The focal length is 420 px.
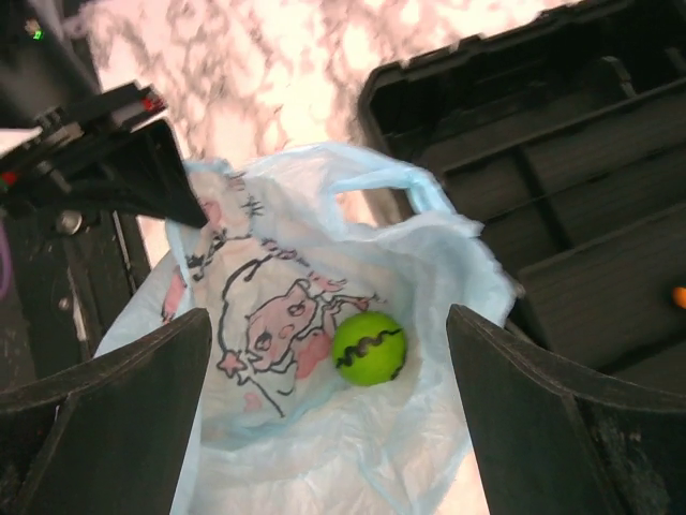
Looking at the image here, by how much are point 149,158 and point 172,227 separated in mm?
49

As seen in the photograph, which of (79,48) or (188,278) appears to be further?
(79,48)

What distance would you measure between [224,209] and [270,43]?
0.379 meters

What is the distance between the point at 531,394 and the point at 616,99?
2.151 ft

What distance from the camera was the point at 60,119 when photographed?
0.654 ft

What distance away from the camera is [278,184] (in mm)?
250

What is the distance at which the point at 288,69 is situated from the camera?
1.901 ft

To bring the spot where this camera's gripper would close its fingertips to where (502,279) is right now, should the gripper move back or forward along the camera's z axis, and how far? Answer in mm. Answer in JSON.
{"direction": "forward", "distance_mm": 75}

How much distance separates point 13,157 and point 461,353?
8.78 inches

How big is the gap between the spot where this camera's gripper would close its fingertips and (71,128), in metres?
0.161

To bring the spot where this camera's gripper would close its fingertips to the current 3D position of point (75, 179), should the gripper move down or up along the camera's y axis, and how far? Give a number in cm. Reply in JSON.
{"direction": "up", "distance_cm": 6.2}

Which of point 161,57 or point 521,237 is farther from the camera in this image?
point 161,57

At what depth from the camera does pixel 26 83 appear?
211 millimetres

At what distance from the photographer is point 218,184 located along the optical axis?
31.0 cm

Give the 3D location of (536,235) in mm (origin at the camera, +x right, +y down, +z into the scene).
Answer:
(182, -23, 400)

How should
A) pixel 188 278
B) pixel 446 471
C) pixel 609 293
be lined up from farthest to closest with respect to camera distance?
pixel 609 293 > pixel 188 278 > pixel 446 471

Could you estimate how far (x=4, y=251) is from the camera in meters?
0.507

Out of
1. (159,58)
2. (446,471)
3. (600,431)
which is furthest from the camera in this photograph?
(159,58)

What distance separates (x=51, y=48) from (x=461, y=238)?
0.782 feet

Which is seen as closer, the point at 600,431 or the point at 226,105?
the point at 600,431

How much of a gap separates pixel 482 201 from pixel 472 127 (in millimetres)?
204

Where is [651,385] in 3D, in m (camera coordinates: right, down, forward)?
(0.238, 0.098, 0.325)

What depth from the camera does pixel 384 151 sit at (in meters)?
0.439

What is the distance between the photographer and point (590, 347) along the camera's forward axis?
1.090 ft

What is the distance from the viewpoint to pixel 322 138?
0.557 m

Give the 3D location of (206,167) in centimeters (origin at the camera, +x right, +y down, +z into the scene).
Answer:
(-10.2, -6.7, 30.6)

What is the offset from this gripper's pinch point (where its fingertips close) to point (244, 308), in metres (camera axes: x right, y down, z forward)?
(-0.073, 0.019, 0.183)
